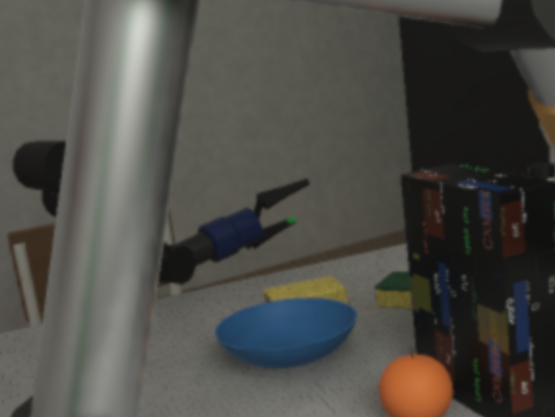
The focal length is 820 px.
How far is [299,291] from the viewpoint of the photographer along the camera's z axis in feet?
3.439

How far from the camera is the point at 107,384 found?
1.341 feet

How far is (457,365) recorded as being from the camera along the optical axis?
758 mm

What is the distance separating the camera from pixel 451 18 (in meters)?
0.439

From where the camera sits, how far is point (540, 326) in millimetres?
687

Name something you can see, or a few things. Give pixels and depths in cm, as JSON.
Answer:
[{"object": "bowl", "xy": [286, 330], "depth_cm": 99.0}, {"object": "box", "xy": [489, 289], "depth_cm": 68.6}]
